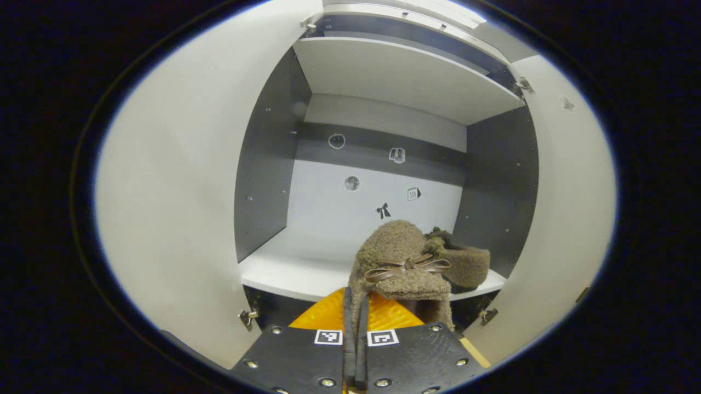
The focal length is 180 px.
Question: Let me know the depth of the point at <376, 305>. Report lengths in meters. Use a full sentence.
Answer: The point at <376, 305> lies at roughly 0.091 m from the camera.

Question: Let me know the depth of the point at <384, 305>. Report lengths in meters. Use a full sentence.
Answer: The point at <384, 305> lies at roughly 0.090 m from the camera.

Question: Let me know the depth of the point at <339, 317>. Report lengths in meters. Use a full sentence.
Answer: The point at <339, 317> lies at roughly 0.080 m from the camera.

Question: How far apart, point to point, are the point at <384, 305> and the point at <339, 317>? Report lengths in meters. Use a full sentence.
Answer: In the real scene, the point at <384, 305> and the point at <339, 317> are separated by 0.030 m, point to point.

